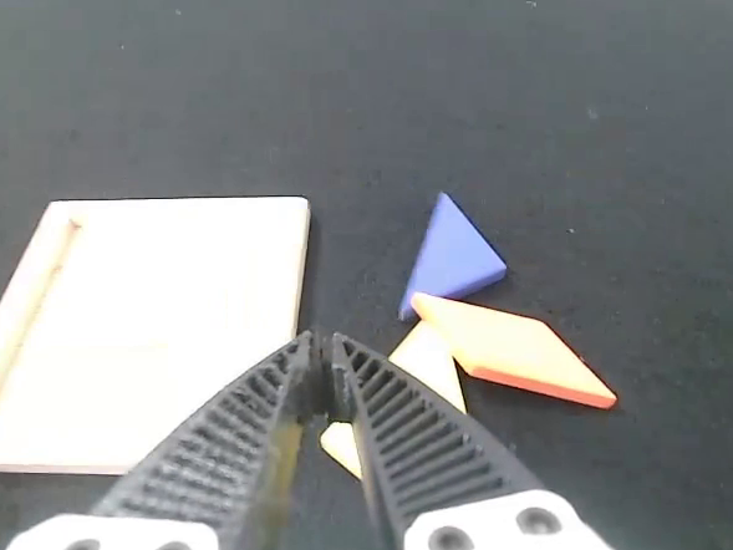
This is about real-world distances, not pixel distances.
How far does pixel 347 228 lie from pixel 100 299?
111 mm

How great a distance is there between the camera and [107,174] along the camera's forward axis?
0.961 feet

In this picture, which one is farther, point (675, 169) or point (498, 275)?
point (675, 169)

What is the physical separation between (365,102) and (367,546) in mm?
225

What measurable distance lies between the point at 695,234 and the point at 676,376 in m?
0.07

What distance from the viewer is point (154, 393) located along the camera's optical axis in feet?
0.71

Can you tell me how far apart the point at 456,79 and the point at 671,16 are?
14.9cm

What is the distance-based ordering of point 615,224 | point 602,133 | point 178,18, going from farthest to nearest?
1. point 178,18
2. point 602,133
3. point 615,224

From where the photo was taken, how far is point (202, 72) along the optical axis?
0.34m

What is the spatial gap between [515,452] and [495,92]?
20.1cm

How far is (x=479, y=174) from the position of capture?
0.27 m

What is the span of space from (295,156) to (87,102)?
0.14 metres

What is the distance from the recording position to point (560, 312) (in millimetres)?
222

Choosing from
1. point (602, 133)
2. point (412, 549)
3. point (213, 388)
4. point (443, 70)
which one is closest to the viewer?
point (412, 549)

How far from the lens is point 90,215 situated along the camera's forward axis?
0.28 metres

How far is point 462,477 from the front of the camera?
0.284 feet

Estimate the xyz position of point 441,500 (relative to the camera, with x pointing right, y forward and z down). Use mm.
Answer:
(11, 83, 33)

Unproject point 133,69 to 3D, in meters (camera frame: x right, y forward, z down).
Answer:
(-0.142, 0.348, -0.126)

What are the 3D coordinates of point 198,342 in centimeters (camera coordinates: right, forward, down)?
(-6.7, 22.8, 2.7)

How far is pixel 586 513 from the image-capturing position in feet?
0.59

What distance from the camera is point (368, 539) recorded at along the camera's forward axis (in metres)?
0.18

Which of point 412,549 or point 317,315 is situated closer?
point 412,549
